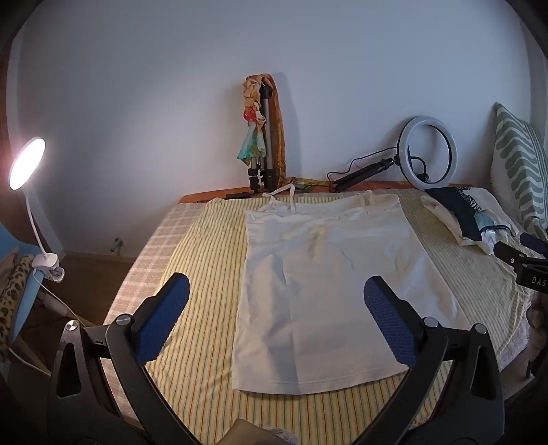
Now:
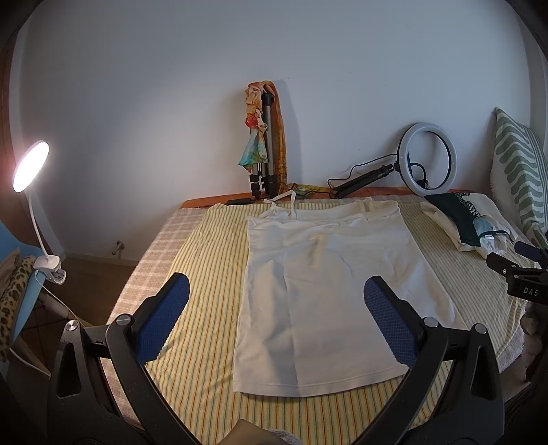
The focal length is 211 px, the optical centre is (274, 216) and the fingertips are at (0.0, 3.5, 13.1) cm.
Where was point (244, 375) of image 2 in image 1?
[243, 372]
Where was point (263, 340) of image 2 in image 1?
[263, 337]
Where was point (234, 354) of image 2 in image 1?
[232, 350]
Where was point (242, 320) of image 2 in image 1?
[241, 316]
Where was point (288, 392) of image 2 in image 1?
[288, 390]
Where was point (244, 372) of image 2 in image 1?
[243, 369]
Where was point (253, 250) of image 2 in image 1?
[252, 244]
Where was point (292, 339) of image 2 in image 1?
[292, 335]
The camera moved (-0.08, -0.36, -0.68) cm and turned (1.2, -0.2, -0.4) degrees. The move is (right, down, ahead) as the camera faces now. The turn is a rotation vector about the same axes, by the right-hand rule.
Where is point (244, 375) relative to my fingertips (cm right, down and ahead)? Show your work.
Match in image 1: (243, 372)
Lens distortion: too large to triangulate
Depth ≈ 19.6 cm
Right of the camera ≈ -3.6 cm
Down from the camera ≈ 18.8 cm
From the fingertips = (right, down, depth) − fingertips = (-3.6, 18.8, 19.6) − (0.0, 3.5, 13.1) = (-3.6, 15.3, 6.5) cm
Between the fingers? no
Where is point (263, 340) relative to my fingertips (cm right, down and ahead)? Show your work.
Match in image 1: (263, 337)
Lens distortion: too large to triangulate
Depth ≈ 23.5 cm
Right of the camera ≈ -1.3 cm
Down from the camera ≈ 15.8 cm
From the fingertips = (right, down, depth) − fingertips = (-1.3, 15.8, 23.5) − (0.0, 3.5, 13.1) = (-1.3, 12.3, 10.4) cm
Between the fingers? no
